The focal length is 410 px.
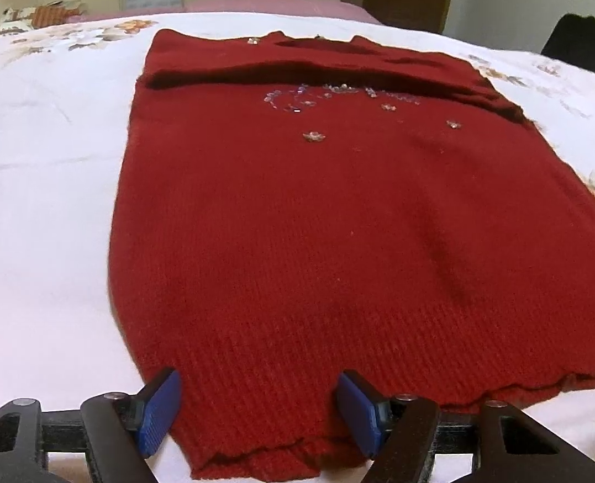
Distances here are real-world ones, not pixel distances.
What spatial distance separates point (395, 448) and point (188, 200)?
18.4 centimetres

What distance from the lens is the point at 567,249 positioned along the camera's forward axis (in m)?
0.25

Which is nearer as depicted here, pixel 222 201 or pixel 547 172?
pixel 222 201

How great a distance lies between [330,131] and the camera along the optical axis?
319 mm

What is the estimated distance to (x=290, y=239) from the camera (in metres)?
0.21

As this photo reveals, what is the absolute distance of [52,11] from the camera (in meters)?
1.57

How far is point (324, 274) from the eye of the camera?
200mm

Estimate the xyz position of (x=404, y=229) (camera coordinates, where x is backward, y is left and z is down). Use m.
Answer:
(-0.236, -0.063, -0.007)

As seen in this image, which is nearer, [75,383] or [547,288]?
[75,383]

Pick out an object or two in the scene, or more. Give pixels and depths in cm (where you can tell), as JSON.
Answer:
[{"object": "dark red knit sweater", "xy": [348, 240], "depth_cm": 22.2}, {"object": "dark chair", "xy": [583, 44]}]

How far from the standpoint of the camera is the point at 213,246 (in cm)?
20.4

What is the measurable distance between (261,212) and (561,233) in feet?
0.74

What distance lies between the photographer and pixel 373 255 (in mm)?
216

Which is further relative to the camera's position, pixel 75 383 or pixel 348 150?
pixel 348 150

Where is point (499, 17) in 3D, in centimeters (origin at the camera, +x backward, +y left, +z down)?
(-271.2, -167.0, -184.4)

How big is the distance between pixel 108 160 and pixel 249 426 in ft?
0.71

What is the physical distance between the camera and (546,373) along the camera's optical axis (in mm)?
168

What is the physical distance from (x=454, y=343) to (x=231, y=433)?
110mm
